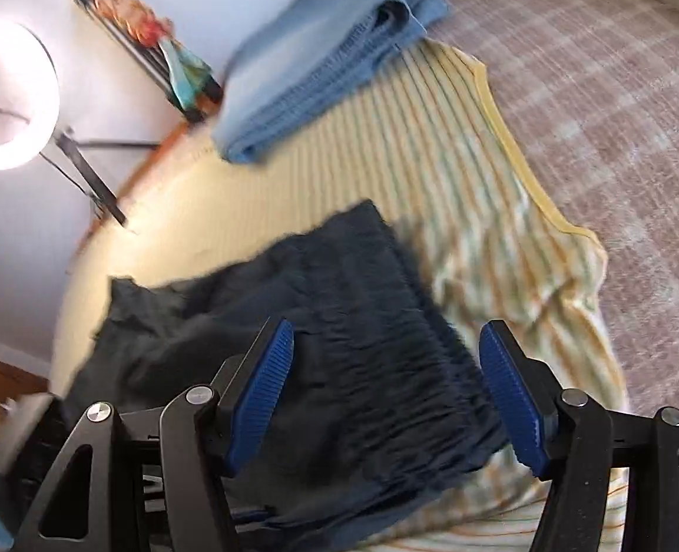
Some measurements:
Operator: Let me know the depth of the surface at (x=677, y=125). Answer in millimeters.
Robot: The camera is 131 mm from the surface at (x=677, y=125).
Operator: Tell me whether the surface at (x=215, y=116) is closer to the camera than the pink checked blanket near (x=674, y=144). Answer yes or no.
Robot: No.
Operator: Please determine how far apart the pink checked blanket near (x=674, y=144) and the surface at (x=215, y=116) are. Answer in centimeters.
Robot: 52.3 cm
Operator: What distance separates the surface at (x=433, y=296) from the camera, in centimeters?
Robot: Maybe 18.7 cm.
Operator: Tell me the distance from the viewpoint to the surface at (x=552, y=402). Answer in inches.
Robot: Its depth is about 2.7 in.
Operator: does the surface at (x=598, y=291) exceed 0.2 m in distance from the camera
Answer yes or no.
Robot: No.
